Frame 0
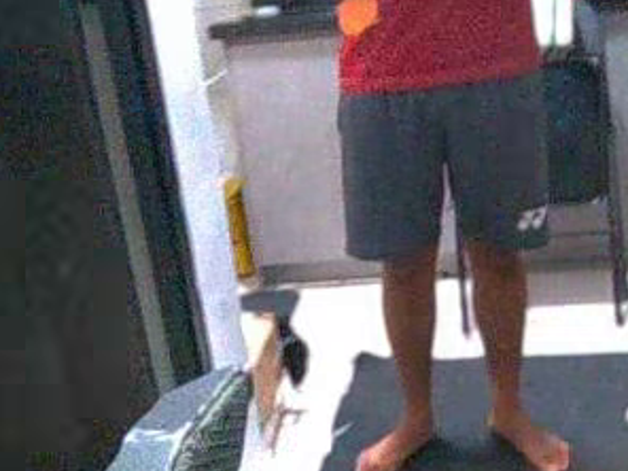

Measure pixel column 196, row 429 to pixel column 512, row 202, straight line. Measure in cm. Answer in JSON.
{"answer_cm": 137.6}
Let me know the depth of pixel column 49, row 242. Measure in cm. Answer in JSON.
{"answer_cm": 34.6}
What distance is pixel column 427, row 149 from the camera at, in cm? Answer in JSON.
{"answer_cm": 140.9}
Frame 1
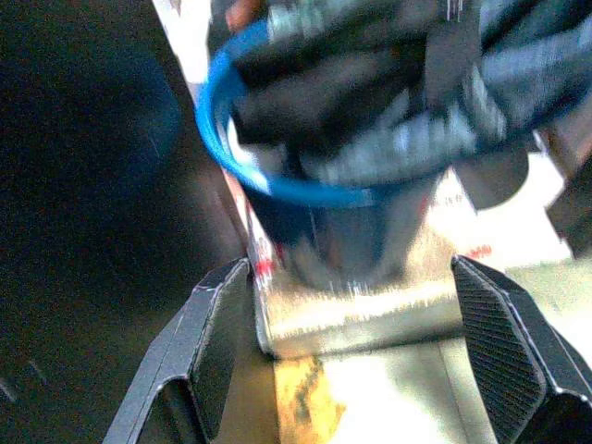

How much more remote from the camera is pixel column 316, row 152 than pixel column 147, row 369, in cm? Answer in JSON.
{"answer_cm": 22.0}
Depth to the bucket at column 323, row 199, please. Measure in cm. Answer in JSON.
{"answer_cm": 29.3}
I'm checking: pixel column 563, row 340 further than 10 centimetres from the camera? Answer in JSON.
{"answer": false}
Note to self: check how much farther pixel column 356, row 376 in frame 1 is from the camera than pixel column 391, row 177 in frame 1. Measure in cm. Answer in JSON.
{"answer_cm": 42.9}
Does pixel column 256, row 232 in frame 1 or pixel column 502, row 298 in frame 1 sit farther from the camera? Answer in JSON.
{"answer": "pixel column 256, row 232 in frame 1"}
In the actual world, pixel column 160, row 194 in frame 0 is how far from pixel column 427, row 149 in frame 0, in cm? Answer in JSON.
{"answer_cm": 46.2}
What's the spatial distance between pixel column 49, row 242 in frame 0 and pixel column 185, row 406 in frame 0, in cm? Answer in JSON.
{"answer_cm": 25.9}
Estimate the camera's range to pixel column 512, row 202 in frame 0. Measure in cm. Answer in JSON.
{"answer_cm": 142.4}
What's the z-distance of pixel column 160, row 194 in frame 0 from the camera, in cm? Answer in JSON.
{"answer_cm": 117.7}
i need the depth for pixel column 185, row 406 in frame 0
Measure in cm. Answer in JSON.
{"answer_cm": 10.4}
